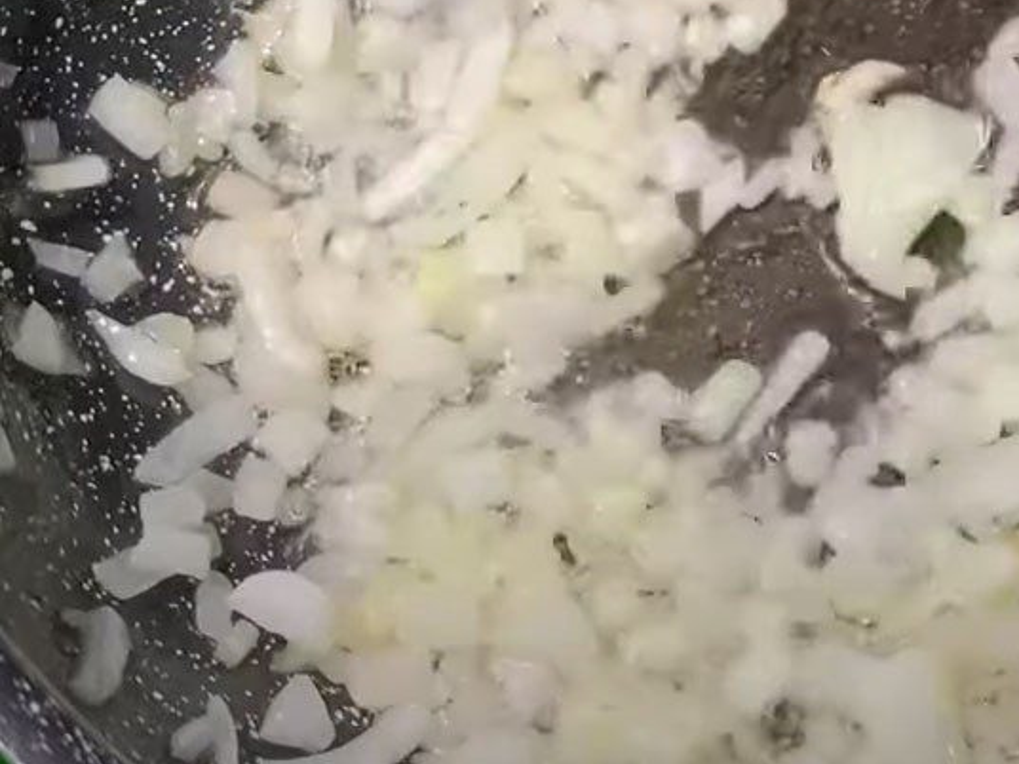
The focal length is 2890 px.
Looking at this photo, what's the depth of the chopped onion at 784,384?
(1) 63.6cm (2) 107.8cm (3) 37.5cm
(3)
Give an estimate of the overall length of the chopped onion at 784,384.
1.8cm.
